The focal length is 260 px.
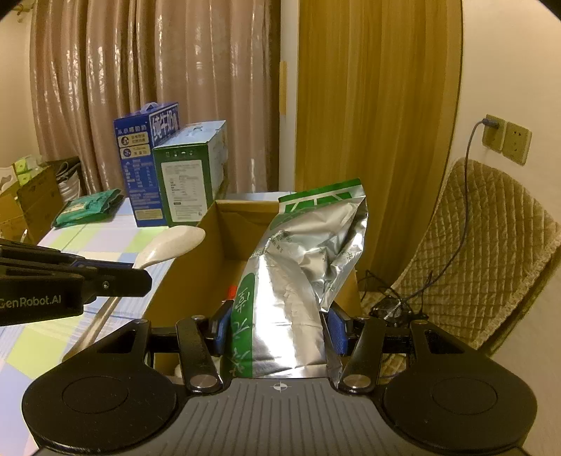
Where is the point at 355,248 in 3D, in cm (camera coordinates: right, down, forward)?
(4.1, 0.3, 14.0)

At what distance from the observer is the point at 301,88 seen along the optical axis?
57.6cm

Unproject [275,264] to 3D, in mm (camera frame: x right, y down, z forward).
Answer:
(-2, 10, 121)

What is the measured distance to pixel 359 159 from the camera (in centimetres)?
68.8

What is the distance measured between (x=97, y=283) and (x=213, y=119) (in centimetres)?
139.7

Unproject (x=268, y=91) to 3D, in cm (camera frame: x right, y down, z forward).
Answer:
(-6.1, -80.3, 124.0)

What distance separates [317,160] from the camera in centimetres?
68.7

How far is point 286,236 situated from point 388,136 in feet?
2.18

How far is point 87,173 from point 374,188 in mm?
1704

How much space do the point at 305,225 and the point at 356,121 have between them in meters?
0.61

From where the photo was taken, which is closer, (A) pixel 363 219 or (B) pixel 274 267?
(B) pixel 274 267

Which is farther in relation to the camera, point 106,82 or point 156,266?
point 106,82

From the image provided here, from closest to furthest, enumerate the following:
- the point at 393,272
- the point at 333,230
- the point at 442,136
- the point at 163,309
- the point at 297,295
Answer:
the point at 297,295
the point at 333,230
the point at 163,309
the point at 442,136
the point at 393,272

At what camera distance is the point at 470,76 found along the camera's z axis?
1.603 feet

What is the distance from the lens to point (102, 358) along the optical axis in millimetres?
57

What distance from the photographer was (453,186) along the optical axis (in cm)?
59.6

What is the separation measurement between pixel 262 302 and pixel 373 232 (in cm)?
79.5

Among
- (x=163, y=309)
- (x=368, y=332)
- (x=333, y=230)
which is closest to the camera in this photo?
(x=368, y=332)

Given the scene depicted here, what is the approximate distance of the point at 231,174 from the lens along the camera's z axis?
4.956 feet

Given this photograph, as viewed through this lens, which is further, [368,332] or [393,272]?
[393,272]

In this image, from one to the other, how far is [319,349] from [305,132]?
2.104 feet

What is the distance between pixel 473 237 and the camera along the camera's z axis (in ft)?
1.73

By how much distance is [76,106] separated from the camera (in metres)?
1.12
